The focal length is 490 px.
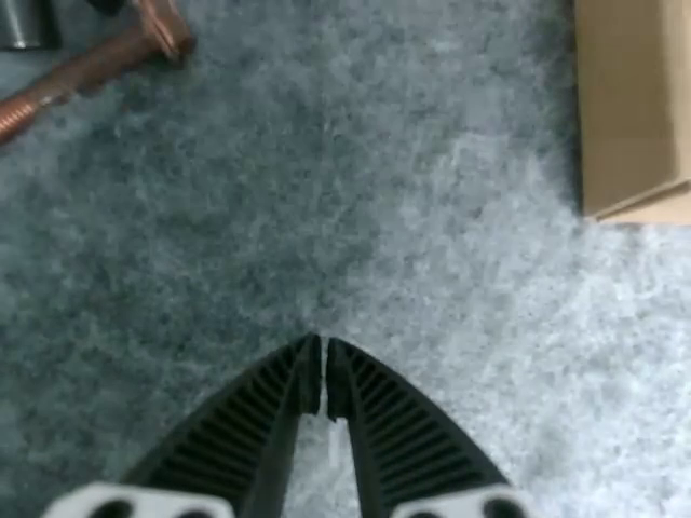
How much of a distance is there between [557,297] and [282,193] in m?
0.083

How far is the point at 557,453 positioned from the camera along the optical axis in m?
0.132

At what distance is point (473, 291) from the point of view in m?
0.136

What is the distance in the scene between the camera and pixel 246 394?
100mm

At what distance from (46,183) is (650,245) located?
6.70 inches

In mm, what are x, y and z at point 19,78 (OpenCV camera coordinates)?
(-96, -51, 137)

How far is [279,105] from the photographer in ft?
0.459

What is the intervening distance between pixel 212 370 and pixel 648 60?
131 mm

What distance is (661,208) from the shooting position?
121mm

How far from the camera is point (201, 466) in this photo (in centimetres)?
8.2

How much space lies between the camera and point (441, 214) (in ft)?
0.454

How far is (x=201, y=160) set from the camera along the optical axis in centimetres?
13.7

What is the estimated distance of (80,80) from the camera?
132mm

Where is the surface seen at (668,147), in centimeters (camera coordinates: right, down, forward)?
(6.6, -2.4, 10.3)

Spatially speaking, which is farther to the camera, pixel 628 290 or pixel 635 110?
pixel 628 290

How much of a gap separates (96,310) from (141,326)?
1.3 centimetres

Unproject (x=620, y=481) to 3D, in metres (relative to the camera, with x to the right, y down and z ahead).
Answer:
(0.071, 0.060, 0.131)

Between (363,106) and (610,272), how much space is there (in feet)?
0.279

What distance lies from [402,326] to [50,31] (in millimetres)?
129

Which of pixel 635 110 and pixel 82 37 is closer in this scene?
pixel 635 110
